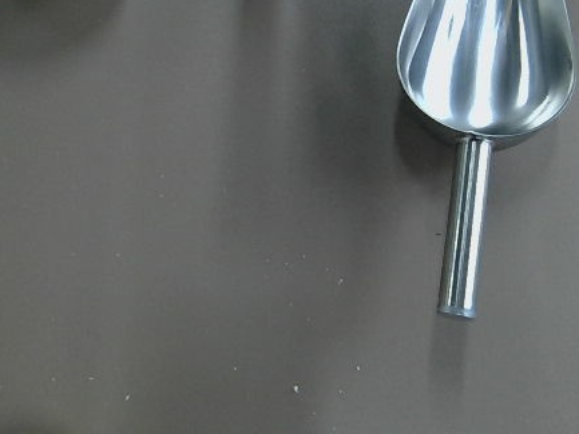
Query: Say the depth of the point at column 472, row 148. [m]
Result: 0.323 meters
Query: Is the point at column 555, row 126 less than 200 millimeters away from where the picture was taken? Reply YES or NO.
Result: NO
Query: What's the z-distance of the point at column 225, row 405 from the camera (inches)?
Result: 14.2 inches
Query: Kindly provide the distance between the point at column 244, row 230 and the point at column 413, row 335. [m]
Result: 0.117 meters
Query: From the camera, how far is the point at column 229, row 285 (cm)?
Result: 37.0 centimeters
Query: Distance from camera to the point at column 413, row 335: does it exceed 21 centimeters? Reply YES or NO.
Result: YES
